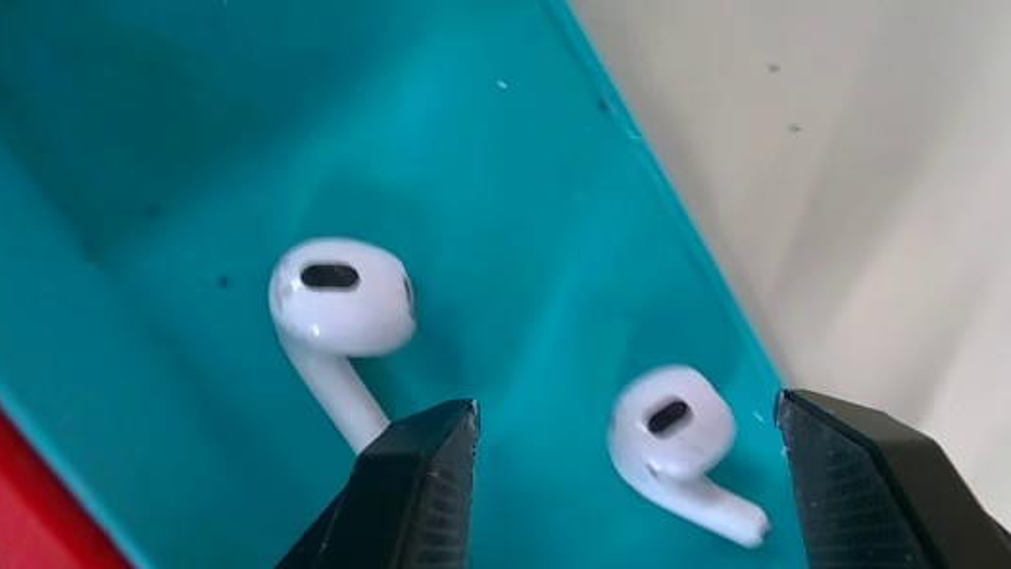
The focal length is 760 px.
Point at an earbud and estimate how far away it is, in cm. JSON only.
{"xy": [675, 429], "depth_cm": 11.4}
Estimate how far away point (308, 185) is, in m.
0.110
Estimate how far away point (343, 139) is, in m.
0.110
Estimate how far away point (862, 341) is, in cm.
12.9
